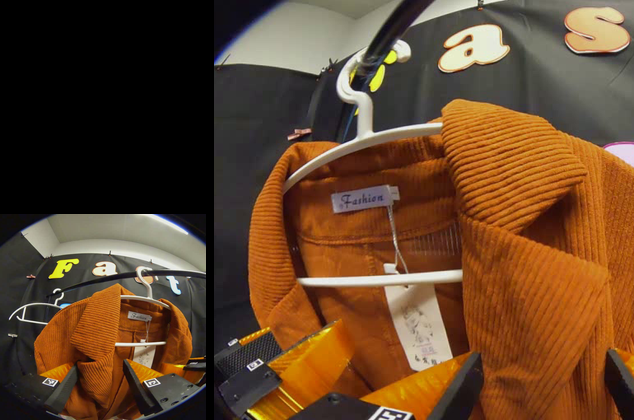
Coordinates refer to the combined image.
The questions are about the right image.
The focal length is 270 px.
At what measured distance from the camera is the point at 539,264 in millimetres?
100

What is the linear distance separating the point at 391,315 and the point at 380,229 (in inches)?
2.66

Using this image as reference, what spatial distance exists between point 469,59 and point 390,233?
0.730 meters

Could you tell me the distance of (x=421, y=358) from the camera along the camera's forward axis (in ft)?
0.537

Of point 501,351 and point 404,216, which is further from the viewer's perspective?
point 404,216

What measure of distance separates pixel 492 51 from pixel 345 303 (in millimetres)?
779

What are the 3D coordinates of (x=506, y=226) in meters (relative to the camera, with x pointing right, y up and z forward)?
(0.035, -0.008, 0.109)

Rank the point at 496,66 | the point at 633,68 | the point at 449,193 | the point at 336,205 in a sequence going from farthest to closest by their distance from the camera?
the point at 496,66
the point at 633,68
the point at 336,205
the point at 449,193

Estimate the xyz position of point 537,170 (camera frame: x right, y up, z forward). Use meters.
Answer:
(0.049, 0.021, 0.107)

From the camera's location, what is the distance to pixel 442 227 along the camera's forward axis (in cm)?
15.9

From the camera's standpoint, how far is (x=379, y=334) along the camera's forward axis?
7.25 inches

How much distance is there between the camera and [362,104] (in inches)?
6.22

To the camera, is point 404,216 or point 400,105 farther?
point 400,105

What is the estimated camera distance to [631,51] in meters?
0.412

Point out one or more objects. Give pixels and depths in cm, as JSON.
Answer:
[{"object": "jacket", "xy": [548, 262], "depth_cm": 9.9}]

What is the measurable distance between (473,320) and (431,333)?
4.6cm

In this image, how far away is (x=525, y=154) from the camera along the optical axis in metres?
0.113

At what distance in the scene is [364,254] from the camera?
0.182 meters
